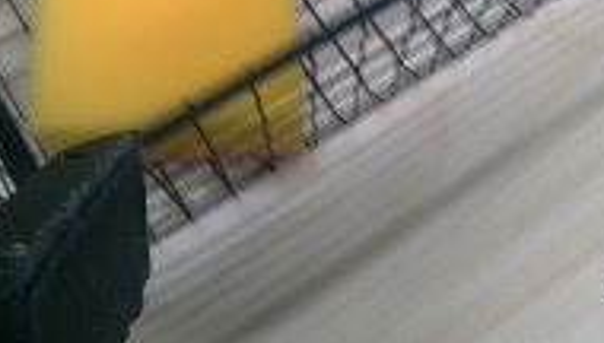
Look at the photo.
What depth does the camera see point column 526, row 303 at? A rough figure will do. Somewhere near 19 centimetres.
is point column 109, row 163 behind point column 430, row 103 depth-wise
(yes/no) No
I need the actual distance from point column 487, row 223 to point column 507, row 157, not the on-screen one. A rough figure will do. approx 2 centimetres
